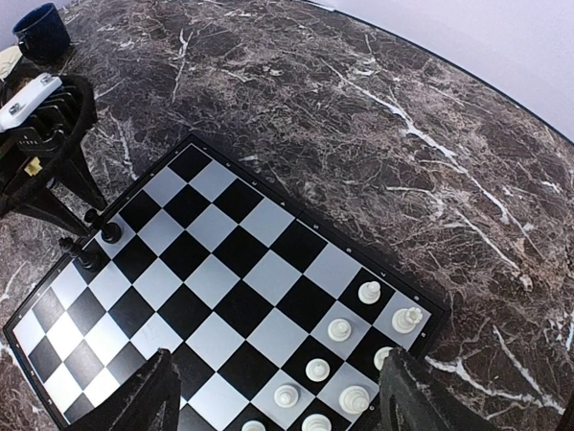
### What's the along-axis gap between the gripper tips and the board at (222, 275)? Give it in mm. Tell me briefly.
Looks like 131mm.

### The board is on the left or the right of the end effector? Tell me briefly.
left

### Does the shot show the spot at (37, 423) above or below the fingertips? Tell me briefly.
The spot at (37, 423) appears below the fingertips in the shot.

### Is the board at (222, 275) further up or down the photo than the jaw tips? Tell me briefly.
In the photo, the board at (222, 275) appears further up.

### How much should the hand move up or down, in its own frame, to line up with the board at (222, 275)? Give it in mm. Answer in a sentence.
You'd move 66mm down.

